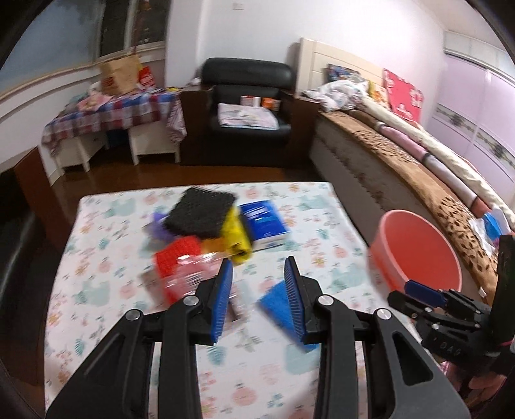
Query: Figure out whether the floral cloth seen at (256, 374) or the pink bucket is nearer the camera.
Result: floral cloth
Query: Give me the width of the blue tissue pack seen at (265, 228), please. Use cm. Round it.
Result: 5
